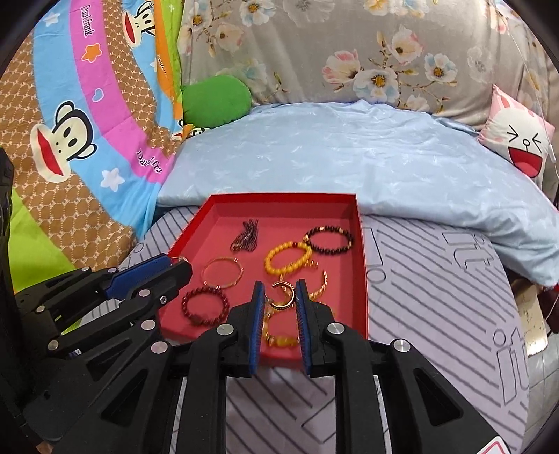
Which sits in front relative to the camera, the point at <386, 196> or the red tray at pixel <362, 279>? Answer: red tray at pixel <362, 279>
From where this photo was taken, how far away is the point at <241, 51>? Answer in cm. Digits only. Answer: 73.8
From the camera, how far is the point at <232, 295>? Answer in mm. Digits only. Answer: 258
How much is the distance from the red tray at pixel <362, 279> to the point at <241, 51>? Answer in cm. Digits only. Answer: 109.2
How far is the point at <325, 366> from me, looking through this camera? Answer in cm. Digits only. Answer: 6.5
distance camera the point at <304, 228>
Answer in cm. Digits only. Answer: 33.2
